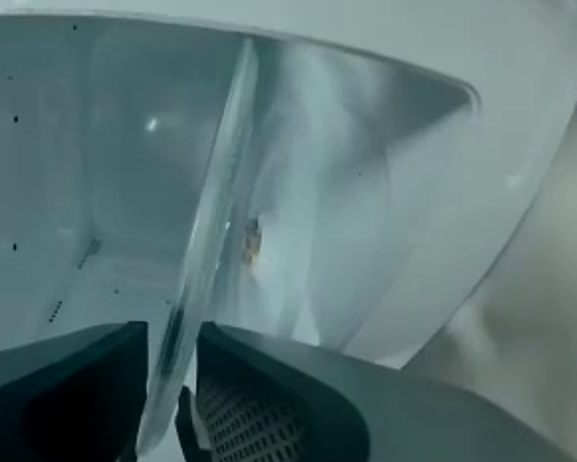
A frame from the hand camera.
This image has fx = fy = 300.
Between point (112,334) and point (50,377), the one that lies farther from the camera is point (112,334).
Of the two, point (102,347) and point (18,0), the farther is point (102,347).
The camera depth at point (282,401) is three inches.
